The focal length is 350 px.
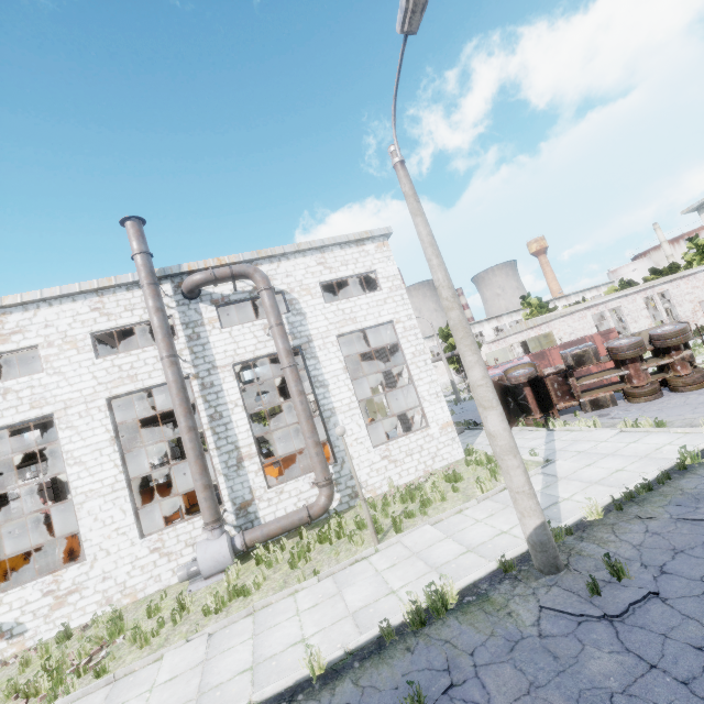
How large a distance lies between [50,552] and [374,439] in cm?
2007

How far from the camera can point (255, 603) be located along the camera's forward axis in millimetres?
8641

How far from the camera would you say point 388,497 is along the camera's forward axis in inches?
515

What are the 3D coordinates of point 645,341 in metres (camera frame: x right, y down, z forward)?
(13.16, -0.47, 15.80)

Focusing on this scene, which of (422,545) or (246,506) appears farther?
(246,506)

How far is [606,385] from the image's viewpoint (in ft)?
54.5

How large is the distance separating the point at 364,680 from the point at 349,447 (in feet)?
30.5

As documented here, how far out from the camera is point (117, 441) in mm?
12727

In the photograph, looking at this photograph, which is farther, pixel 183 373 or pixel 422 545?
pixel 183 373

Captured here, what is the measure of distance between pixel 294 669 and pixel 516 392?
1490cm

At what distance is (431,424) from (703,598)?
36.0 ft

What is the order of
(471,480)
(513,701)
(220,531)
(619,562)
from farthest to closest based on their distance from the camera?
(471,480) > (220,531) > (619,562) > (513,701)

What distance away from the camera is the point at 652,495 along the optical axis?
7766mm

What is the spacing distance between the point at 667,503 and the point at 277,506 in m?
11.6

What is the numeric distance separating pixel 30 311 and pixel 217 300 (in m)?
6.37

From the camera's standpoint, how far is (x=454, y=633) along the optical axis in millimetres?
5781

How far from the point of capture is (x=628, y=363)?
50.5 ft

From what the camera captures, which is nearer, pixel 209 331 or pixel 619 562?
pixel 619 562

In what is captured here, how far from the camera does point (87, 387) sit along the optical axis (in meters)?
12.7

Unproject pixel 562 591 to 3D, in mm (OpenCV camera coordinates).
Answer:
(3537, 4017, 5910)

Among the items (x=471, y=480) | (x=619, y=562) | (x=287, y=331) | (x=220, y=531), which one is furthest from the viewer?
(x=287, y=331)

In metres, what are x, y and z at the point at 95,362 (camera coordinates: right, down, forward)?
(-9.43, 0.38, 12.93)

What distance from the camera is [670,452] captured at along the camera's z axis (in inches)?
379
